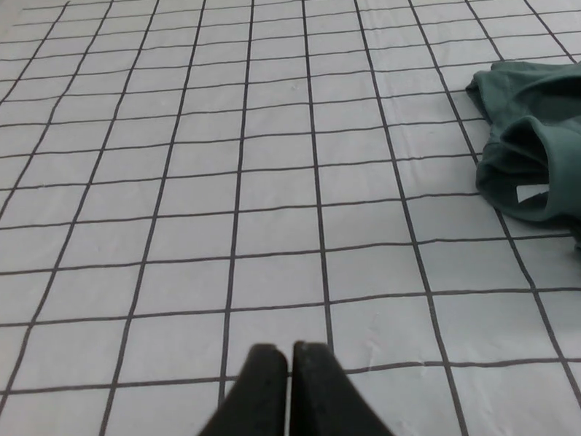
1. Distance of the small white label at (x=533, y=192) from the lens?
1: 214 millimeters
2: 345 millimeters
2
2. i need the depth for the spot at (x=450, y=55)
1: 4561 millimeters
2: 2195 millimeters
3: 1057 millimeters
4: 509 millimeters
4
3. What's the z-distance of the spot at (x=319, y=70) from the camera?
1: 964 millimeters
2: 266 millimeters
3: 506 millimeters
3
4. What's the 3D distance the small white label at (x=533, y=192) to the spot at (x=369, y=342)?
1: 126 millimeters
2: 247 millimeters
3: 176 millimeters
4: 89 millimeters
1
5. I need to know: is the spot at (x=507, y=136) nearer the camera than the spot at (x=369, y=342) is?
1: No
2: Yes
1
